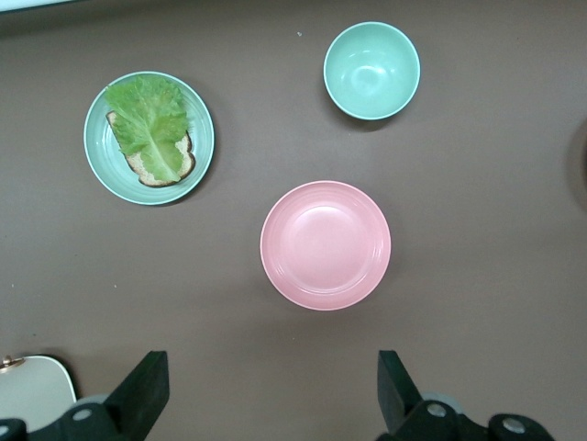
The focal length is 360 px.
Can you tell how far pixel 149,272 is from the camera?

57.4 cm

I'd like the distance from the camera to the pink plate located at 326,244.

55.9 cm

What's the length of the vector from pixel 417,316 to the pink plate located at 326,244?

18.9 cm

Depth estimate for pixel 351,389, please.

58.0 cm

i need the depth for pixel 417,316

57.0 cm

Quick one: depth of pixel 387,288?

56.9 cm

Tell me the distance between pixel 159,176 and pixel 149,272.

15.9 cm

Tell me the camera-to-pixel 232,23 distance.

54.6 cm

